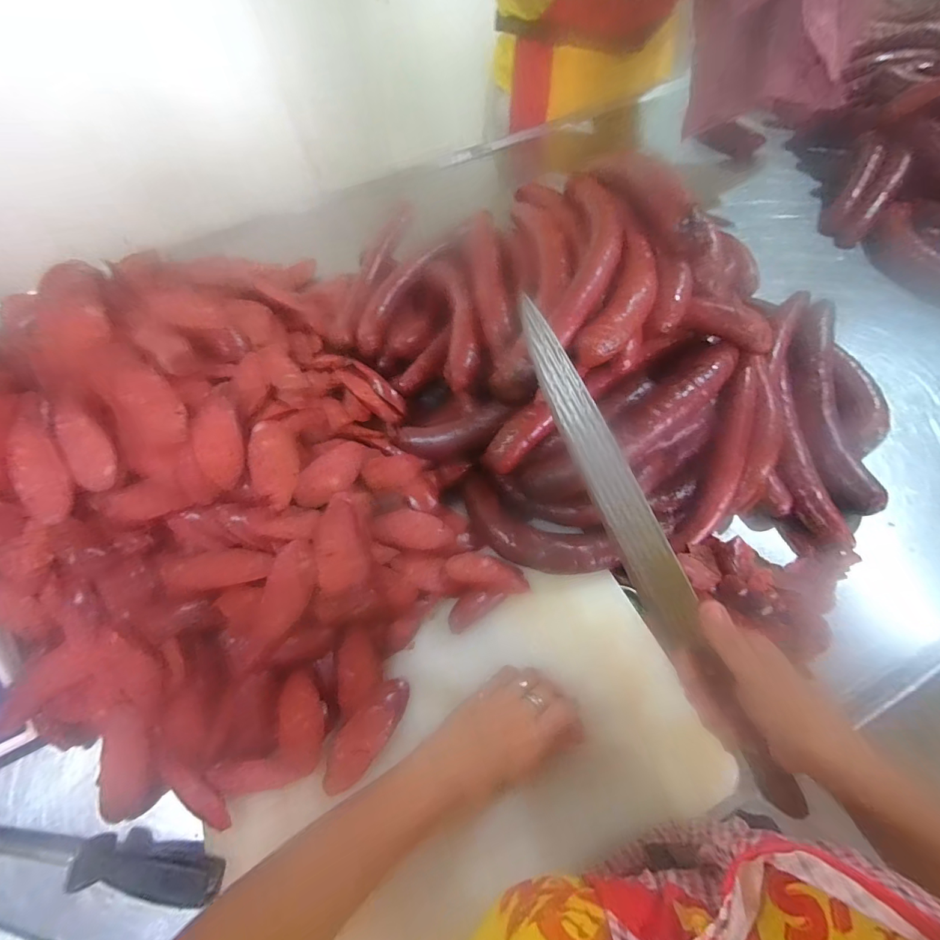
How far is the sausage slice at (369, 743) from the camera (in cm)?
41.1
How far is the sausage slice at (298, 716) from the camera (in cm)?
39.9
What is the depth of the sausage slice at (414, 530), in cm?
46.4
